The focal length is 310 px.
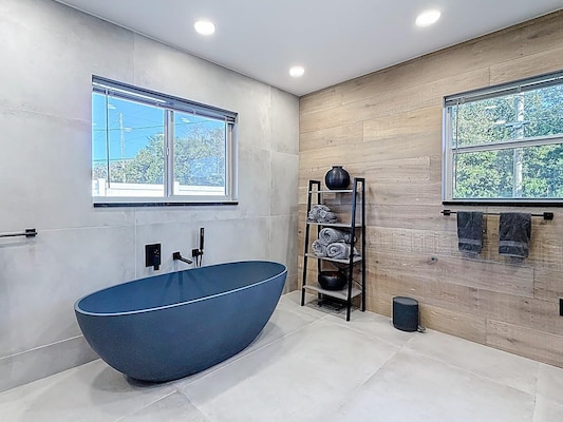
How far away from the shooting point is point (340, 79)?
3473 mm

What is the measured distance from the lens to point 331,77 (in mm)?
3407

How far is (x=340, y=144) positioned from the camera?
3584 mm

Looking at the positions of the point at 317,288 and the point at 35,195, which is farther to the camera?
the point at 317,288

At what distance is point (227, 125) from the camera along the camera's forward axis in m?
3.26

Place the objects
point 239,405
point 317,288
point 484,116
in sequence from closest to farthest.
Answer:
point 239,405 → point 484,116 → point 317,288

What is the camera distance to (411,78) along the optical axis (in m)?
3.03

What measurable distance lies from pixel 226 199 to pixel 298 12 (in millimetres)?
1832

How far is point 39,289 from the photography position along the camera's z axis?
6.38 feet

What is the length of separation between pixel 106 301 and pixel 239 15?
7.45 ft

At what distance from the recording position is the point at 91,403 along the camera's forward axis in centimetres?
174

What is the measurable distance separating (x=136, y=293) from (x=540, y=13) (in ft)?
11.9

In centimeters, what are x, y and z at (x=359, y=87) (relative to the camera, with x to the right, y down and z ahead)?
(84, -135, 340)

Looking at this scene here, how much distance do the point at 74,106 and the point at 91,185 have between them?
57 cm

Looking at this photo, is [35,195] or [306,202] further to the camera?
[306,202]

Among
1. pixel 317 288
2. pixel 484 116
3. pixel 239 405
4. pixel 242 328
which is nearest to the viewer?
pixel 239 405

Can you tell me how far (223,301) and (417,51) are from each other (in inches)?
108

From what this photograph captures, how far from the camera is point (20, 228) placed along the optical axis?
1.87 metres

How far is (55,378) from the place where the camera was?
6.47 ft

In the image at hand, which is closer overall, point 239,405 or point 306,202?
point 239,405

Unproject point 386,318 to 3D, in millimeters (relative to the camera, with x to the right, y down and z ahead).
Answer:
(1054, 1095, 3207)

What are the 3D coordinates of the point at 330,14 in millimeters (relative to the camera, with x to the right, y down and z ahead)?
(346, -1435, 2263)

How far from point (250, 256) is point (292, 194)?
100cm
